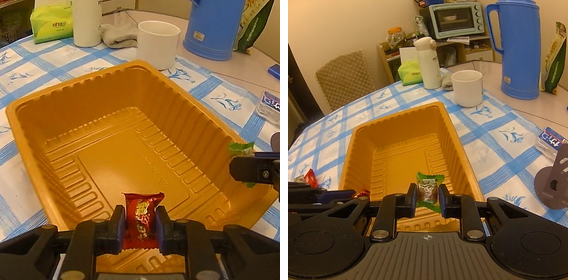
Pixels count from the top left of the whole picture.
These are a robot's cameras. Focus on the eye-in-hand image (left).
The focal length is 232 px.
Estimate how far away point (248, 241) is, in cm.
8.1
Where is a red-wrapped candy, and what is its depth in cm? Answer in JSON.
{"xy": [142, 221], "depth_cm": 13.9}
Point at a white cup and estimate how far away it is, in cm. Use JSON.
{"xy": [157, 44], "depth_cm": 39.3}
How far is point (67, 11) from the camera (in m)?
0.479
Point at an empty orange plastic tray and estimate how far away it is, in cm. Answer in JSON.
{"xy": [29, 120], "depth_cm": 27.1}
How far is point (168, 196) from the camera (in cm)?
26.8
